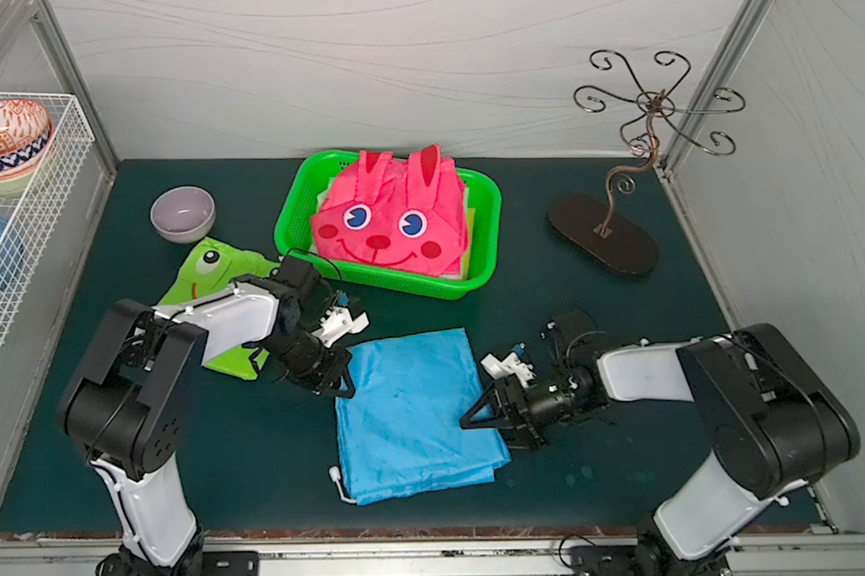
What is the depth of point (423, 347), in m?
0.94
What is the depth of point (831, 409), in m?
0.49
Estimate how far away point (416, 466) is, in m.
0.83
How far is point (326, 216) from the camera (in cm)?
106.6
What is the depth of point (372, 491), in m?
0.81
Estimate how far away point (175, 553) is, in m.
0.63
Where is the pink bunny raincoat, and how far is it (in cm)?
(408, 214), 103.6 cm
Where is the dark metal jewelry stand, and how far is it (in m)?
(585, 230), 1.106 m
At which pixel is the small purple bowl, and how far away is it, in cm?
(182, 215), 110.6 cm
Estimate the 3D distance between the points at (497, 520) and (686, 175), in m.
0.83
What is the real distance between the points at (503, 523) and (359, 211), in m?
0.53
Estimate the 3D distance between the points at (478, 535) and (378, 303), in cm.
37.6
